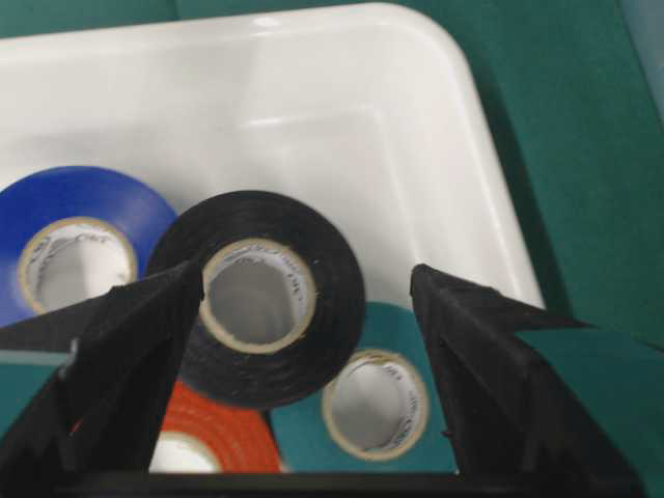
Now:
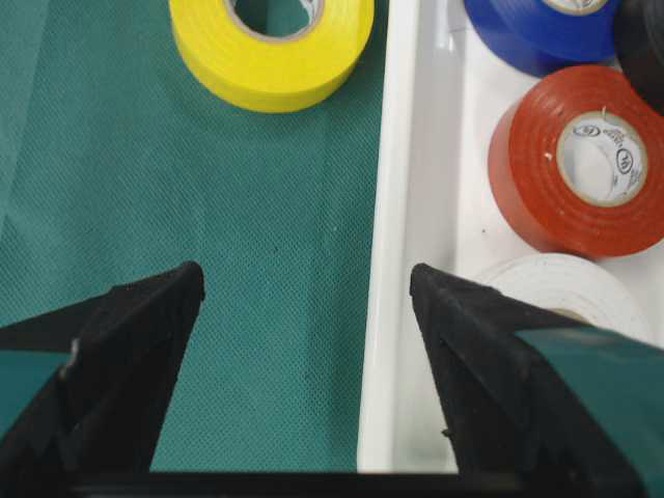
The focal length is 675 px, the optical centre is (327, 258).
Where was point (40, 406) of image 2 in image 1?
on the gripper
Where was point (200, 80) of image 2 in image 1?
out of view
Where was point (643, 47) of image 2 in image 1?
hidden
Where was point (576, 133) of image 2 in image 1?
hidden
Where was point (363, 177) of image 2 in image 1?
out of view
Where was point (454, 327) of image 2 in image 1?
on the gripper
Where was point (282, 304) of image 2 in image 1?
out of view
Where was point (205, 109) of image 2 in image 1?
out of view
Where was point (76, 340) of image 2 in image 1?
on the gripper
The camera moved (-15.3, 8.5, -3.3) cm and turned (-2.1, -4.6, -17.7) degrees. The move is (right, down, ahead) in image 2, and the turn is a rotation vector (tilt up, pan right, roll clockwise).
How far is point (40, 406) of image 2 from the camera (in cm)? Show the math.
In image 1: it moves with the camera, so can't triangulate
Estimated depth ≈ 8.5 cm
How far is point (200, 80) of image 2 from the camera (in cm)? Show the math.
In image 1: out of view, so can't triangulate
Estimated depth ≈ 25.0 cm
